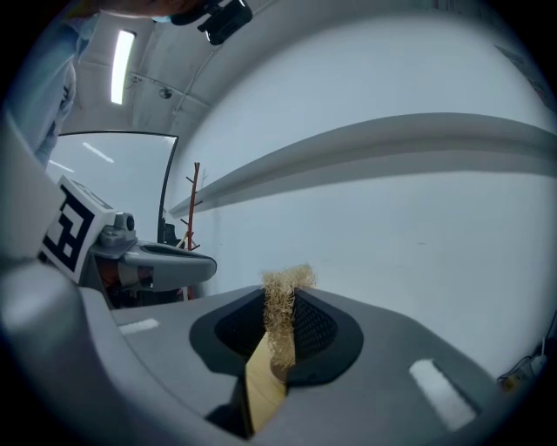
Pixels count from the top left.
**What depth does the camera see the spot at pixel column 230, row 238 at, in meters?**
Maybe 0.932 meters.

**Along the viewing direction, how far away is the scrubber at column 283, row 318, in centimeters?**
Depth: 9.4 centimeters.

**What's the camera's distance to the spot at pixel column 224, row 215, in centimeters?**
Close to 99.9 centimeters.

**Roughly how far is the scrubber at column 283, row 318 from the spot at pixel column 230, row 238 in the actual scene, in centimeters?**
Just about 91.6 centimeters.

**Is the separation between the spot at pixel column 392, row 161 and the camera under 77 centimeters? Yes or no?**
yes

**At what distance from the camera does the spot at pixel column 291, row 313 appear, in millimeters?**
95 millimeters from the camera.

